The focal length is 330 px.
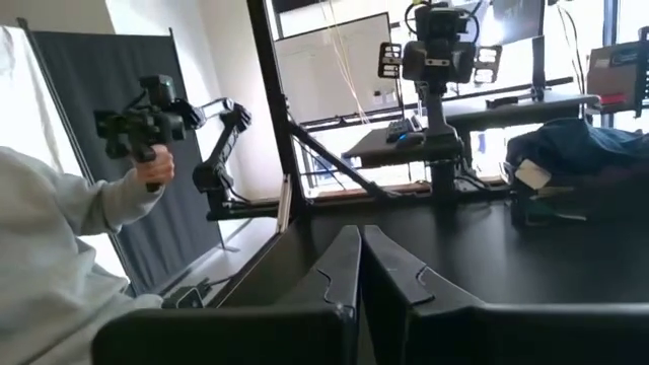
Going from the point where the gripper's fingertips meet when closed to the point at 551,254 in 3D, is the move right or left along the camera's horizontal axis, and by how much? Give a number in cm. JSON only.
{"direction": "right", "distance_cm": 30.9}

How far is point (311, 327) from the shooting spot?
0.119 ft

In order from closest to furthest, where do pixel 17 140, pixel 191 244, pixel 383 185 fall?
pixel 383 185 < pixel 17 140 < pixel 191 244

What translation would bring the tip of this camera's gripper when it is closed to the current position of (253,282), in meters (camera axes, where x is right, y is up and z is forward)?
(-0.140, -0.146, 0.441)

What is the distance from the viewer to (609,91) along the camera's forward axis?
2010 mm

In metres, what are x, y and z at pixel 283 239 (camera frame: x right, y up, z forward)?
(-0.099, -0.118, 0.699)

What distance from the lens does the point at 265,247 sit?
0.68 metres

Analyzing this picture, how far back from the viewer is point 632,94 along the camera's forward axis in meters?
1.97

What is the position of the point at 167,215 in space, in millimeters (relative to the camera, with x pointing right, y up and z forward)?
(-1173, -229, 2377)

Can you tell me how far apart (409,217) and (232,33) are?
2963 millimetres

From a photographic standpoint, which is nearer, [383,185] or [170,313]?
[170,313]

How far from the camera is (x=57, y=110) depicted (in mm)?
1725

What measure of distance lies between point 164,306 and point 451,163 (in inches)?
23.67

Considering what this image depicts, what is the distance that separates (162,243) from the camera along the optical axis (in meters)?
2.31

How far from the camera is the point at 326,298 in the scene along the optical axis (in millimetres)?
61

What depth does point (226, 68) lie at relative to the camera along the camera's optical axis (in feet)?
10.40

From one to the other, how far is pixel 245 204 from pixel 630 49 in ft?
7.83

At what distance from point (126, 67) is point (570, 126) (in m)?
2.45

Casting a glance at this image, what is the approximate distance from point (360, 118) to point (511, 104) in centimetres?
209.6

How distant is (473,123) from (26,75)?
2.06 meters

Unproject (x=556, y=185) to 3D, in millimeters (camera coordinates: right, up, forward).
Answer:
(373, -2, 544)

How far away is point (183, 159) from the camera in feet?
8.36

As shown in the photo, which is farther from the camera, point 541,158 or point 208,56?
point 208,56

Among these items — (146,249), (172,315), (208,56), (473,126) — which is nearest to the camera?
(172,315)

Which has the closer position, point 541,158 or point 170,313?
point 170,313

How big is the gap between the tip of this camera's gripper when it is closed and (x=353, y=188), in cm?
88.2

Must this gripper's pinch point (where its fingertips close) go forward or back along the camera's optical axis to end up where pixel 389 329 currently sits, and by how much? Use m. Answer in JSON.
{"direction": "back", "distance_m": 0.039}
